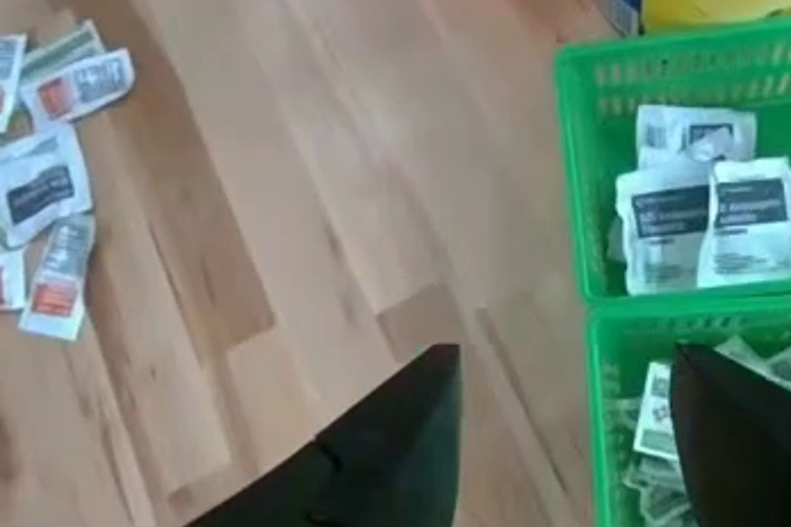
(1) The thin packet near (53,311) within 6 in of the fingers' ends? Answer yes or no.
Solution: no
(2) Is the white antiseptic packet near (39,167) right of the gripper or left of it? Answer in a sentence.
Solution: With the gripper as reference, the white antiseptic packet near (39,167) sits to the left.
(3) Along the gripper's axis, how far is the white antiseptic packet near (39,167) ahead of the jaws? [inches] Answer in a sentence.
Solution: The axial distance from the jaws to the white antiseptic packet near (39,167) is 11.2 in.
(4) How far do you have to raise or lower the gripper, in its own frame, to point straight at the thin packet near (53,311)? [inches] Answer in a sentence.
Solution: For the arm to point straight at the thin packet near (53,311), its up/down shift in the tool frame is 4.2 in down.
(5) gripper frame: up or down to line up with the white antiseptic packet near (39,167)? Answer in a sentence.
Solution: In the tool frame, the vertical direction toward the white antiseptic packet near (39,167) is down.
